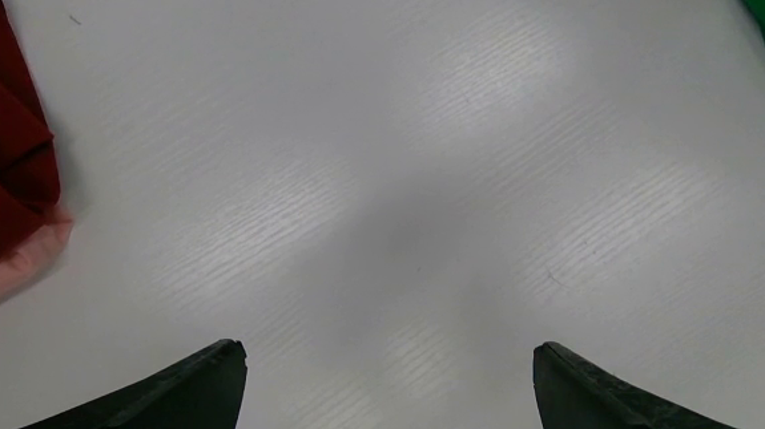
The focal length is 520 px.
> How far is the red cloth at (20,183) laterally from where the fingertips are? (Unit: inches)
7.4in to the left
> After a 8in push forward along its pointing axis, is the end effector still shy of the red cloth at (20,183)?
No
